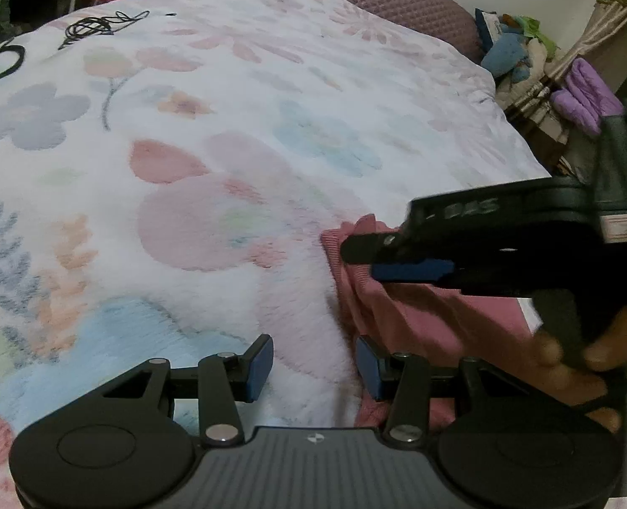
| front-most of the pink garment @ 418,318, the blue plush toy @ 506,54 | The pink garment. |
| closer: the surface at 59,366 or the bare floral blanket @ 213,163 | The surface at 59,366. |
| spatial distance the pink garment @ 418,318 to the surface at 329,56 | 78.7 cm. |
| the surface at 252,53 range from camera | 52.9 cm. |
